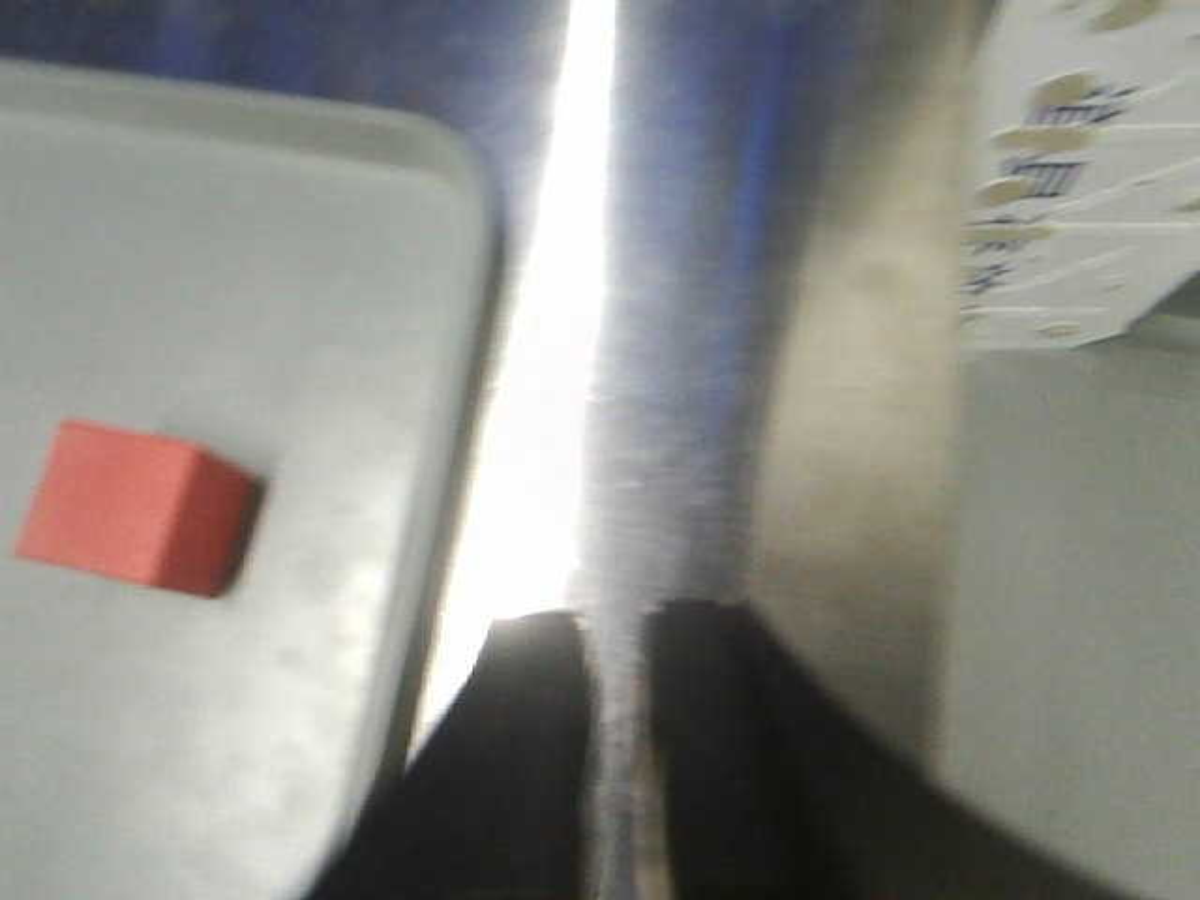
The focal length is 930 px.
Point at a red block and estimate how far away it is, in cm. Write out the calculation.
Position in the image: (135, 507)
Endpoints: (123, 578), (156, 435)
Span in the image = √((156 - 123)² + (578 - 435)²) = 147 px
Real span ≈ 3.5 cm
Distance = focal length · real span / span in the image = 930 · 3.5 / 147 = 22.1 cm
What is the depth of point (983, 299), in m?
1.014
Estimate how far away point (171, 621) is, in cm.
25.4
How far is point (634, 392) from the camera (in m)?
0.268
